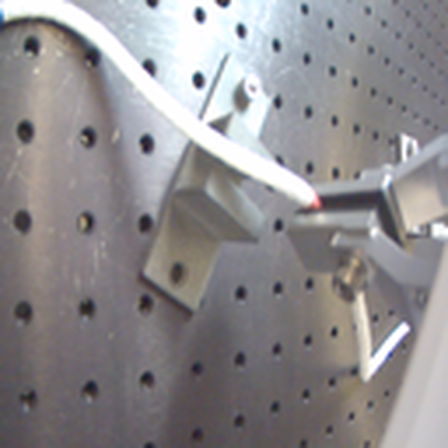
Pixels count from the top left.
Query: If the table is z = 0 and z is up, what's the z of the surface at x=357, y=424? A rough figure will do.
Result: 0 centimetres.
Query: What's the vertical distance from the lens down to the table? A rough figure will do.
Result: 14 centimetres.
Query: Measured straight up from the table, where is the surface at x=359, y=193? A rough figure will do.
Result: 7 centimetres.
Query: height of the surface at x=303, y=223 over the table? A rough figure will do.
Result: 5 centimetres.
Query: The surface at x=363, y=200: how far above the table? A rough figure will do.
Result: 7 centimetres.
